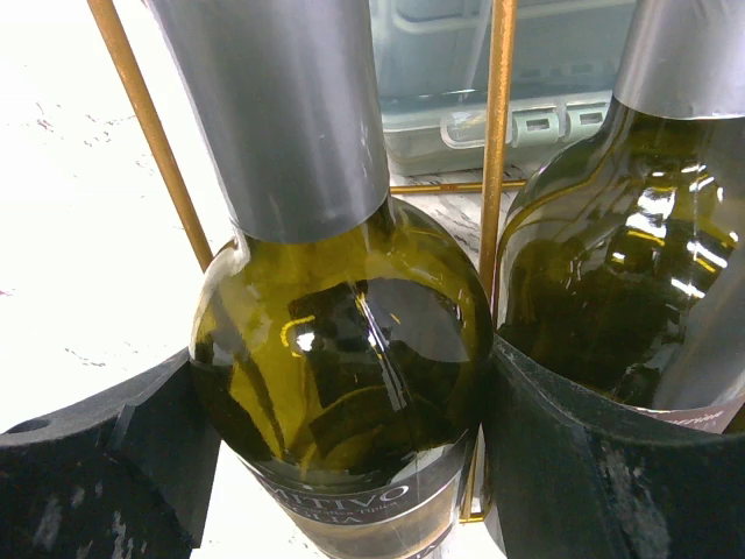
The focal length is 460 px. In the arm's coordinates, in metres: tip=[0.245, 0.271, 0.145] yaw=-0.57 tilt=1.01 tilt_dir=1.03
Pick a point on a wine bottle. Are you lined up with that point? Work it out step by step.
Wine bottle: pixel (339, 338)
Spot straight below the gripper: (358, 342)
Offset right in the image: about 0.002 m
Offset up in the image: about 0.000 m
Image right, in the arm's axes = (cos(yaw), sin(yaw)) = (cos(-0.57), sin(-0.57)) = (0.842, -0.540)
Image up, in the arm's axes = (-sin(yaw), cos(yaw)) = (0.540, 0.842)
Move = offset right * image right + offset up * image up = 0.002 * (0.842, -0.540) + 0.000 * (0.540, 0.842) = (0.002, -0.001) m
New position = tip + move = (0.245, 0.271) + (0.002, -0.001) = (0.247, 0.270) m
Length of the move = sqrt(0.002^2 + (-0.001)^2) = 0.002 m
Lined up (within 0.02 m)? 0.002 < 0.02, so yes
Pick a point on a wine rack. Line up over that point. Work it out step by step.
Wine rack: pixel (501, 140)
Spot straight below the gripper: (358, 342)
Offset right in the image: about 0.040 m
Offset up in the image: about 0.047 m
Image right, in the arm's axes = (cos(yaw), sin(yaw)) = (cos(-0.57), sin(-0.57)) = (0.842, -0.540)
Image up, in the arm's axes = (-sin(yaw), cos(yaw)) = (0.540, 0.842)
Move = offset right * image right + offset up * image up = 0.040 * (0.842, -0.540) + 0.047 * (0.540, 0.842) = (0.059, 0.018) m
New position = tip + move = (0.245, 0.271) + (0.059, 0.018) = (0.304, 0.289) m
Length of the move = sqrt(0.059^2 + 0.018^2) = 0.062 m
Lined up before the move (within 0.02 m)? 0.062 >= 0.02, so no
